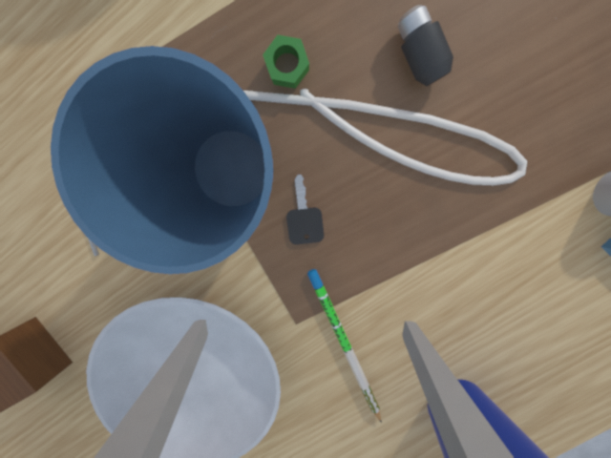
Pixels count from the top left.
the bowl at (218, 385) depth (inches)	9.6
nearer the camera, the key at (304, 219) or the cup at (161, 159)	cup
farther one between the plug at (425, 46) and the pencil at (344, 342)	pencil
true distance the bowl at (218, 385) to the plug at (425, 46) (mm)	283
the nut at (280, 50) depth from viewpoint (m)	0.190
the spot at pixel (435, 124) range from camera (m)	0.201
